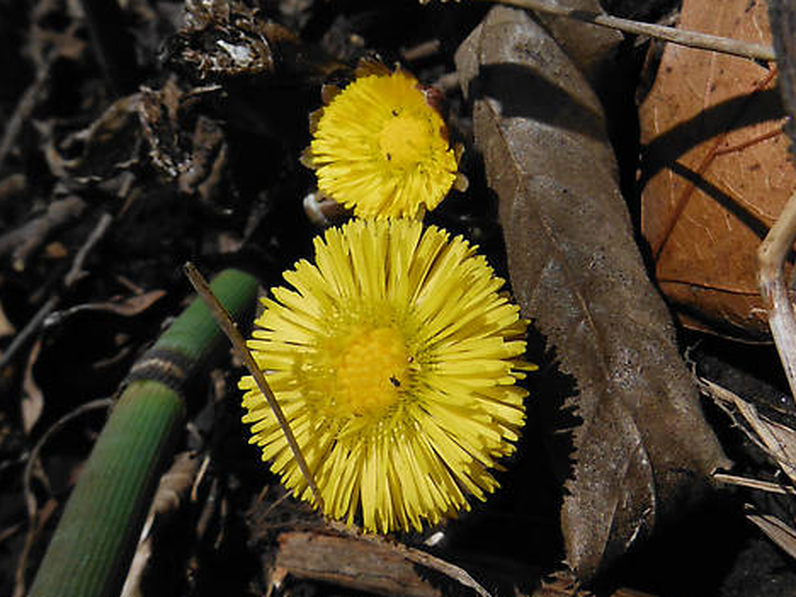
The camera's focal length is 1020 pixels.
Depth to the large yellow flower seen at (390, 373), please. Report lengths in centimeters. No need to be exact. Somewhere near 10 centimeters.
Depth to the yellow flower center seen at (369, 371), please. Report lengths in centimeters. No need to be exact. Somewhere near 10 centimeters.
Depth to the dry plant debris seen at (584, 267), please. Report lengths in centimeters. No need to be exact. Somewhere near 11 centimeters.
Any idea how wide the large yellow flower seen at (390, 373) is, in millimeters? Something like 30 millimeters.
